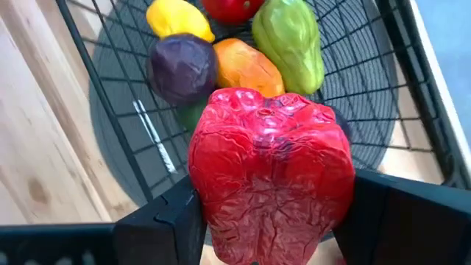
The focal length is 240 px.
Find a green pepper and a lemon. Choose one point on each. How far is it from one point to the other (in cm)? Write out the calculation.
Green pepper: at (291, 44), depth ≈ 23.1 cm
Lemon: at (178, 18), depth ≈ 23.4 cm
Gap across the image ≈ 11.4 cm
Depth gap = 23.4 - 23.1 = 0.3 cm
Distance = √(gap across the image² + depth gap²) = √(11.4² + 0.3²) = 11.4 cm
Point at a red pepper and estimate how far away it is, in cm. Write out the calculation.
Pixel: (272, 169)
Edges: (190, 176), (355, 176)
Apparent size = 355 - 190 = 165 px
Real size ≈ 5.2 cm
Distance = focal length × real size / apparent size = 240 × 5.2 / 165 = 7.6 cm
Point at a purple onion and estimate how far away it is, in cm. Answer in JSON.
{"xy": [182, 68], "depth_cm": 20.4}
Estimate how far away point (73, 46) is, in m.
0.28
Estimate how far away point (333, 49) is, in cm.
29.3
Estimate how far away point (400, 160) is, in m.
0.31
